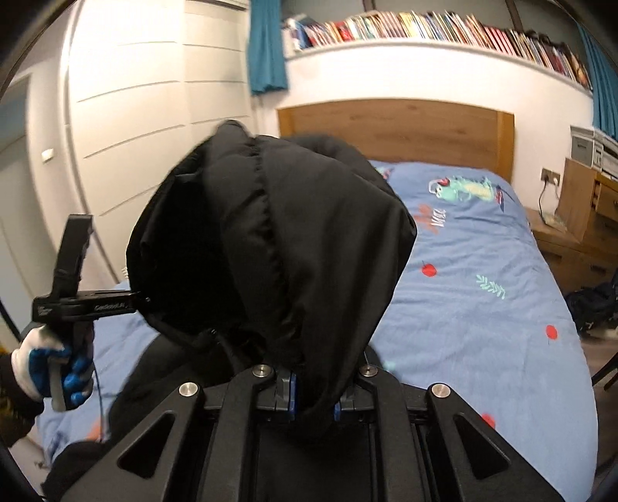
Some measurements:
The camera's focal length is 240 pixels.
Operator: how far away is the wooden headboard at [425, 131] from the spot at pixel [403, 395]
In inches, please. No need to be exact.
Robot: 58 inches
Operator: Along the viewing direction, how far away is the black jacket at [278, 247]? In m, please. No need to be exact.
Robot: 0.08 meters
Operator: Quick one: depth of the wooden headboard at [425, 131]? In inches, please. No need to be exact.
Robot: 44 inches
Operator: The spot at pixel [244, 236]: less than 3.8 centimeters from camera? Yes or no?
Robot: no
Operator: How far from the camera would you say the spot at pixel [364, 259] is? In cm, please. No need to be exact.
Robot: 8 centimeters
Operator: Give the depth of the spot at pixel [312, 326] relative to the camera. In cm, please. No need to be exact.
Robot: 8 centimeters
